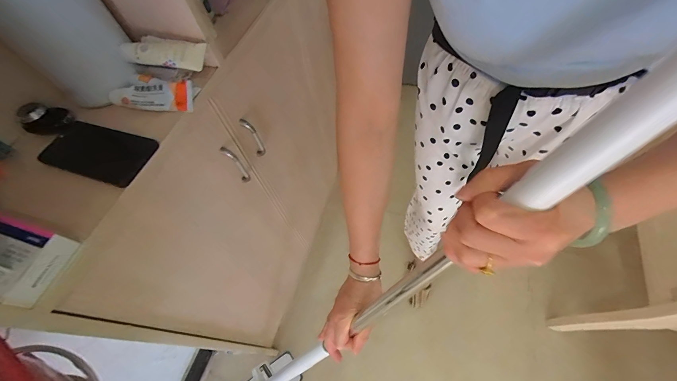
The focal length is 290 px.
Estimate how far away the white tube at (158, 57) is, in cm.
44.6
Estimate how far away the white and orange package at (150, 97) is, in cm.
45.1
